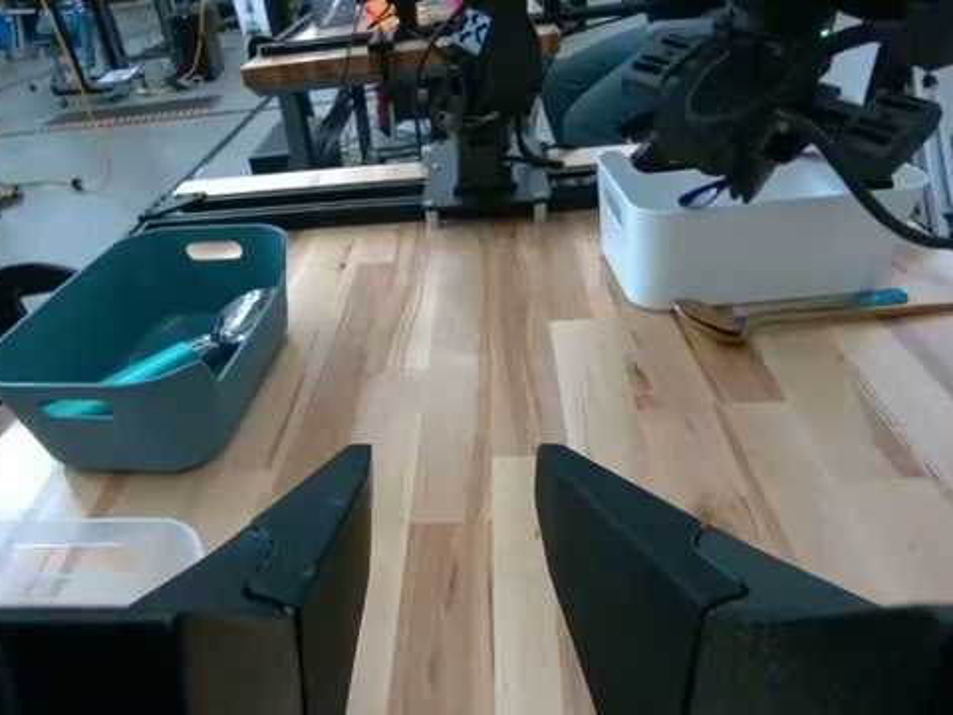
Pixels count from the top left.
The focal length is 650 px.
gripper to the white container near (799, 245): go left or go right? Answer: Easy: right.
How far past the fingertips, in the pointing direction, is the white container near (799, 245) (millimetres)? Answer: Looks like 339 mm.
